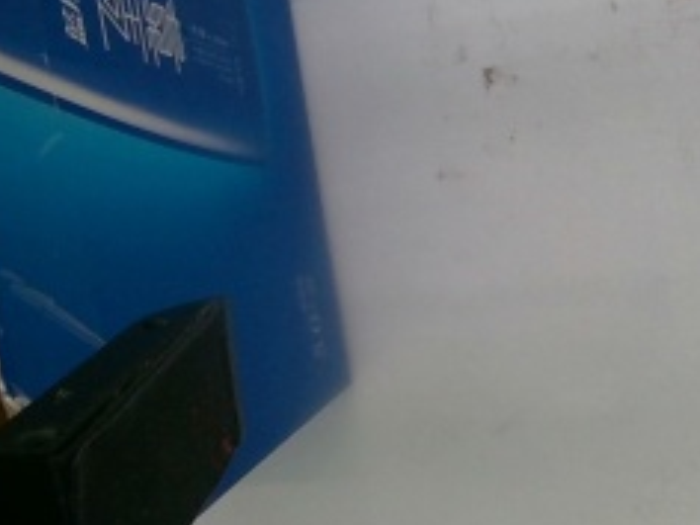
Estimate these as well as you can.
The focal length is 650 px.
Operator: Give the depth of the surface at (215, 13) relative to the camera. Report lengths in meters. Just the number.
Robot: 0.208
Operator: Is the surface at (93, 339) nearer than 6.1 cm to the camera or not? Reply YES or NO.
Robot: NO
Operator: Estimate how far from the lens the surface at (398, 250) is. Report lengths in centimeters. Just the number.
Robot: 26.8
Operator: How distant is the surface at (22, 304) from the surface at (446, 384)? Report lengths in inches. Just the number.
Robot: 7.0
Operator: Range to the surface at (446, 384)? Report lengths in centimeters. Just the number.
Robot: 26.9
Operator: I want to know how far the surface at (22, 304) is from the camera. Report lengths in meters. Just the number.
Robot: 0.128
